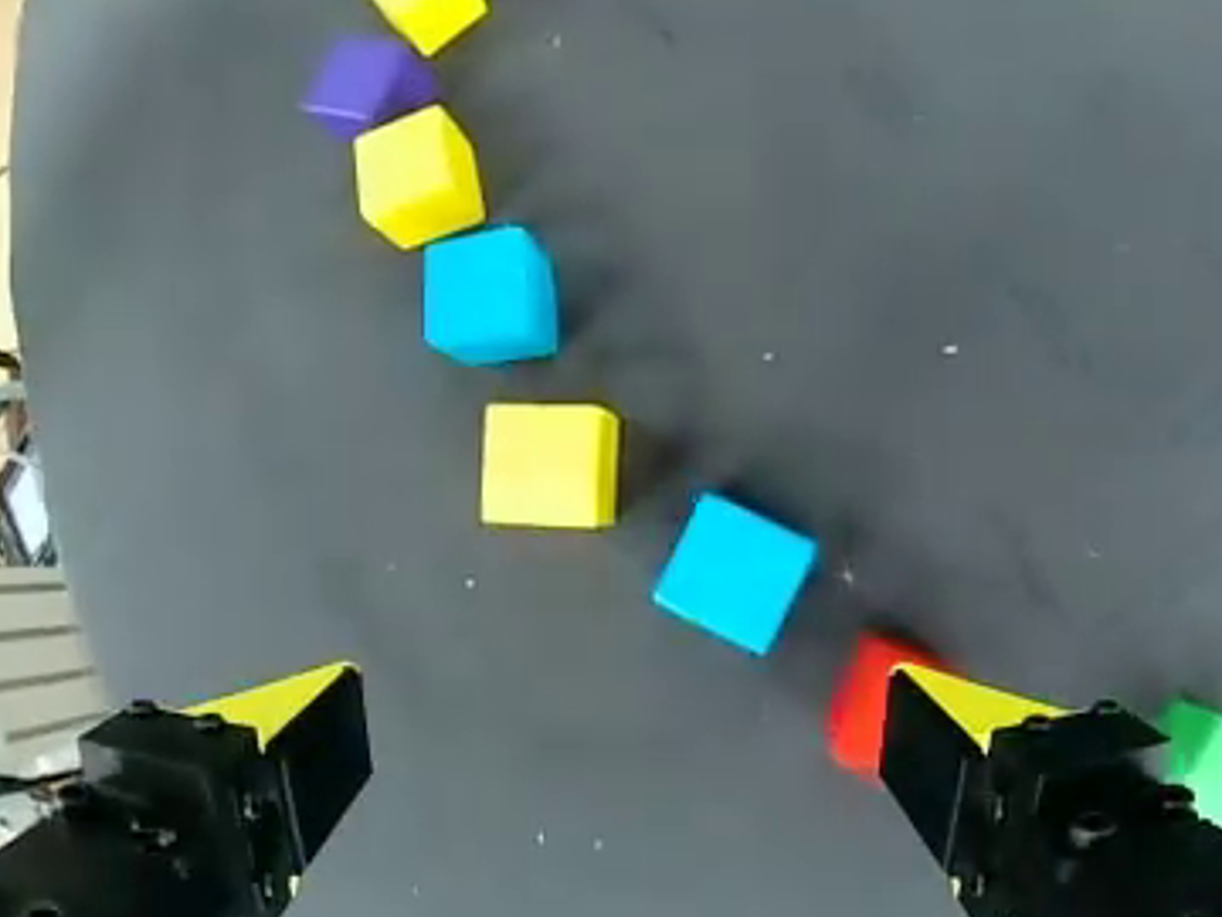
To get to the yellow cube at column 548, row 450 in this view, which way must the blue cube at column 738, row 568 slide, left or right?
left
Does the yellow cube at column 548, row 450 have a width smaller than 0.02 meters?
No
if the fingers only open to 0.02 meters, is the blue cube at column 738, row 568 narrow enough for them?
No
